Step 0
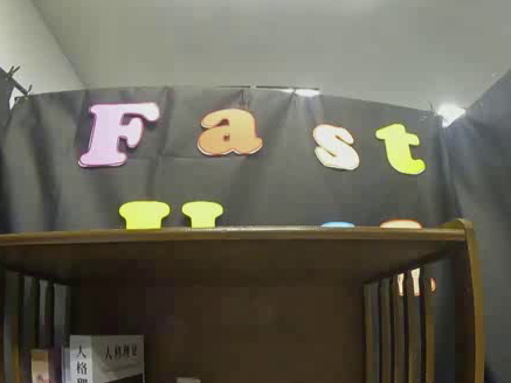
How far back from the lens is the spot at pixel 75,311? 61.5 cm from the camera.
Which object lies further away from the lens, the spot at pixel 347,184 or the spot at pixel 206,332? It would be the spot at pixel 347,184.
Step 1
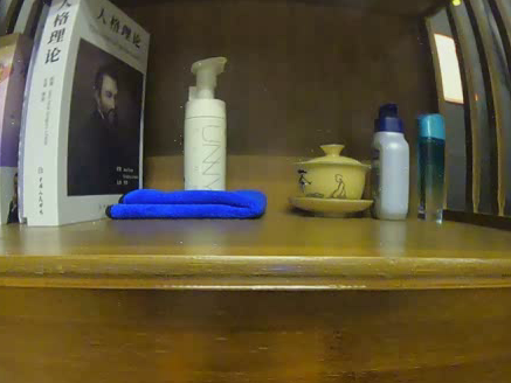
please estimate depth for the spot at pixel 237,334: Close to 12.7 cm.
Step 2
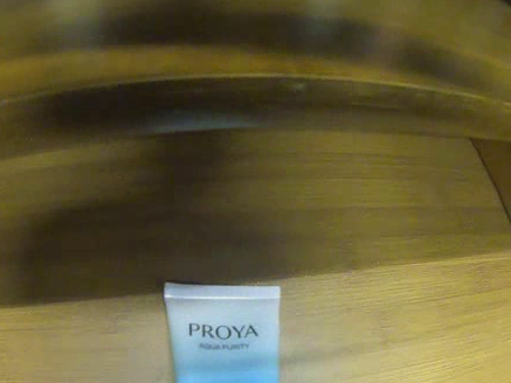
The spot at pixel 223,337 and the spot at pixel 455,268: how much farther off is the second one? The gap is 4.3 cm.
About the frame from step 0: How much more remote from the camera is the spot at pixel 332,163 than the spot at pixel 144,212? My estimate is 19.6 cm.
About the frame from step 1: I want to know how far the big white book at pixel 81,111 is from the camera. Approximately 31.0 cm.
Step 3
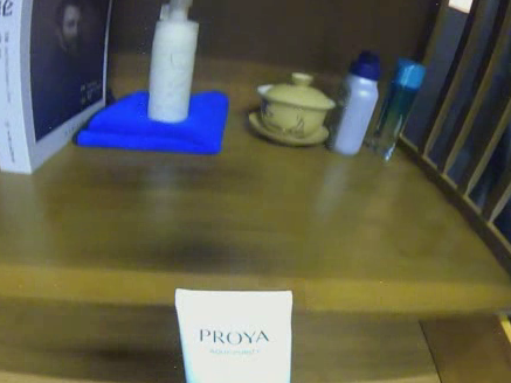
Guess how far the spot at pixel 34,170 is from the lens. It's roughly 29.6 cm from the lens.
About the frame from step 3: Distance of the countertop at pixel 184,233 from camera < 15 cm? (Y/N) N.
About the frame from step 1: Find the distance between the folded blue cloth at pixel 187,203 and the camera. Looks like 34.1 cm.
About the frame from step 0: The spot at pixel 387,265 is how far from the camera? 47.5 cm.
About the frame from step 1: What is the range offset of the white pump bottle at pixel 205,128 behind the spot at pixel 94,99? The white pump bottle at pixel 205,128 is farther by 5.8 cm.
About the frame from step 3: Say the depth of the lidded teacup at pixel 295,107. It's roughly 37.4 cm from the lens.
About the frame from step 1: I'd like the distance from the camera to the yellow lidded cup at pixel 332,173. Depth: 37.0 cm.
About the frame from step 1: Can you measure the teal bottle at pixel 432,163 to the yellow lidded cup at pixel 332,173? I'd say 13.2 cm.
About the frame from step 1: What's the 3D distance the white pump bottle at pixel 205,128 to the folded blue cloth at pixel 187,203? Roughly 9.9 cm.
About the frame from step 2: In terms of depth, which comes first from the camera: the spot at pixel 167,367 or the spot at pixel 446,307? It's the spot at pixel 167,367.
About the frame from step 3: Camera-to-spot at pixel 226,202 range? Somewhere near 29.2 cm.
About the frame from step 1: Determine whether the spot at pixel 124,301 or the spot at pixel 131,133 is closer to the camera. It's the spot at pixel 124,301.
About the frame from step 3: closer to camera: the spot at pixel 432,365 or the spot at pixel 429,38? Should be the spot at pixel 432,365.
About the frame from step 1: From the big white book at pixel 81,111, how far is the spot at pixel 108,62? I'd say 8.1 cm.
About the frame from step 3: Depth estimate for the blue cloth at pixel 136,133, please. Close to 35.2 cm.
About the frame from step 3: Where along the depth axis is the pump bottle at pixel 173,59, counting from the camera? It's roughly 35.3 cm from the lens.
